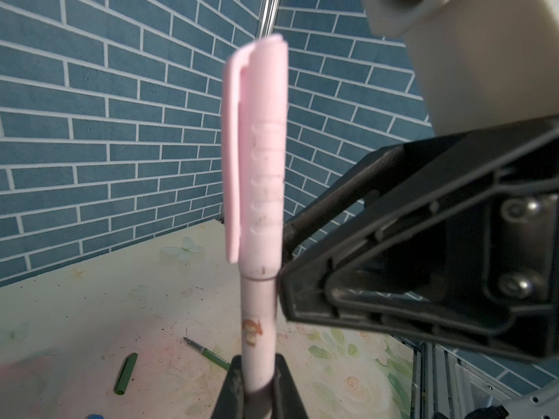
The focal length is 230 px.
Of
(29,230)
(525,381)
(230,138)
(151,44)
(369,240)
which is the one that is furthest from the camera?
(525,381)

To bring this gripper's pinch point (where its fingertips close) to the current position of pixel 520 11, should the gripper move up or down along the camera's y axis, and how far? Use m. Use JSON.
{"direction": "up", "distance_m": 0.111}

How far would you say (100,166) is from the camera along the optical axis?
463 mm

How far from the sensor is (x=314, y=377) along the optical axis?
0.44 m

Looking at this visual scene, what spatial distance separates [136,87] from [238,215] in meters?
0.55

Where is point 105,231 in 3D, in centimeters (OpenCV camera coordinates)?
(-41.9, 5.0, 52.2)

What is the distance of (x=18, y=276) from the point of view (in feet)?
1.31

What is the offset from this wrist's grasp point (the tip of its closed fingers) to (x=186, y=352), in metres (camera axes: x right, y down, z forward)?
(-0.161, 0.186, 0.308)

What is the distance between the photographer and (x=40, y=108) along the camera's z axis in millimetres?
355

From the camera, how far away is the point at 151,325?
41.7 centimetres

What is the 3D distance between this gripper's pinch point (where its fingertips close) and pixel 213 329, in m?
0.43

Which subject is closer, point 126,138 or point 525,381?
point 126,138

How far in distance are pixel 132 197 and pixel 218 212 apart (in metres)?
0.36

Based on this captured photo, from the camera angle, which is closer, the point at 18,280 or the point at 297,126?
the point at 18,280

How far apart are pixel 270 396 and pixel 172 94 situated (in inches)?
24.09

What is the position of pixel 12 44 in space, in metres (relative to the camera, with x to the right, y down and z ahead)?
(-0.373, -0.216, 0.311)

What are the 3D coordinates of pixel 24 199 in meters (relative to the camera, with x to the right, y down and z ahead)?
(-0.451, -0.019, 0.373)

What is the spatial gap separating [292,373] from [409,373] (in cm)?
29.2

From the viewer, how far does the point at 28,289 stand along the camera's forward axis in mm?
390

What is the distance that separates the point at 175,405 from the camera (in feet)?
1.05

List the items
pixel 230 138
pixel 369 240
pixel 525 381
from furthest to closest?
pixel 525 381, pixel 369 240, pixel 230 138

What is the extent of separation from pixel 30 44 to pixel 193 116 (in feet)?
1.05

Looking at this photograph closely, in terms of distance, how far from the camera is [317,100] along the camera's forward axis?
68.5cm

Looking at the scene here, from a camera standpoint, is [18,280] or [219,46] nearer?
[18,280]

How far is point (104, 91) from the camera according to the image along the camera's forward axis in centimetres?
42.5

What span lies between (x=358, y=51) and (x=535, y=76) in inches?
25.07

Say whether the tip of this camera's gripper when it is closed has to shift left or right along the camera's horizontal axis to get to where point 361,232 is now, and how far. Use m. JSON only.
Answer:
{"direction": "right", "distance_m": 0.036}
